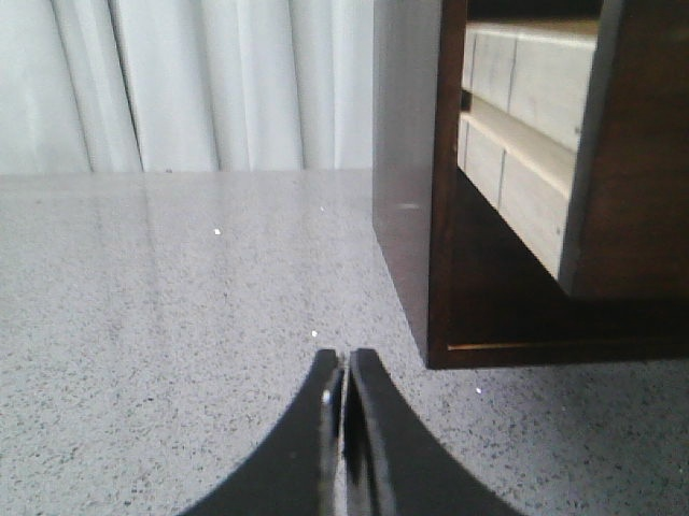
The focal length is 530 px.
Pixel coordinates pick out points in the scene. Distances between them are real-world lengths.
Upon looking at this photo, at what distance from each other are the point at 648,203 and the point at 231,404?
0.21 meters

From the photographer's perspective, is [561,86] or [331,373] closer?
[331,373]

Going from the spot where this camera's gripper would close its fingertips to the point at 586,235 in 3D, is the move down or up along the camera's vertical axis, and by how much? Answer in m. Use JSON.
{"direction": "up", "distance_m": 0.033}

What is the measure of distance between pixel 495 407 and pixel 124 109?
25.36 inches

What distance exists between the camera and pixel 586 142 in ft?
0.42

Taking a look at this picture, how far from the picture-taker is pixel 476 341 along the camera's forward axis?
0.955ft

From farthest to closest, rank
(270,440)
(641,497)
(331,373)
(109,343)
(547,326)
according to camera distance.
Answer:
(109,343)
(547,326)
(641,497)
(331,373)
(270,440)

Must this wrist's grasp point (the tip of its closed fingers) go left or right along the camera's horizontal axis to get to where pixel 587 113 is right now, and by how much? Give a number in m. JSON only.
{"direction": "right", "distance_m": 0.058}

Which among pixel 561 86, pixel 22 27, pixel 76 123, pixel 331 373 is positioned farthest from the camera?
pixel 76 123

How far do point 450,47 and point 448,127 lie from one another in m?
0.04

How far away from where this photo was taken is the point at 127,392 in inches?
11.10

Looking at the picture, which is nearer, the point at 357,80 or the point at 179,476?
the point at 179,476

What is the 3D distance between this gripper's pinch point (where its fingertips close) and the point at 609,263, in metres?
0.07

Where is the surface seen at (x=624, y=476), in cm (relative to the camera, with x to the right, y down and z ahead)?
(11.7, 10.1, 22.4)

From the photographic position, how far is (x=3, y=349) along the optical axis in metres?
0.32

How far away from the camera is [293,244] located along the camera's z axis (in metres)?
0.48

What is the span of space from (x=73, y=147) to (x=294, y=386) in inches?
23.96

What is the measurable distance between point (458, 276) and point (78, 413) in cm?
20.4

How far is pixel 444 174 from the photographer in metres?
0.26

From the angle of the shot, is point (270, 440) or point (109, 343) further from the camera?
point (109, 343)

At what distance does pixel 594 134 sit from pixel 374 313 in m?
0.25

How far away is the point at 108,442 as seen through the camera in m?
0.25

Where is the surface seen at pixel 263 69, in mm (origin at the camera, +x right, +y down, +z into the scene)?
(-107, -219, 698)

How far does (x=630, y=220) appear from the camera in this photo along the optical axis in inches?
5.12

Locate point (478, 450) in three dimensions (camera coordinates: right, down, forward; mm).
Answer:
(60, 96, 239)

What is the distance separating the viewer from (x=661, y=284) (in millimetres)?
137

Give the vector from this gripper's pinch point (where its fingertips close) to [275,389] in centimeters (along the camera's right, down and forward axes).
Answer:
(-3.7, 4.8, 16.6)
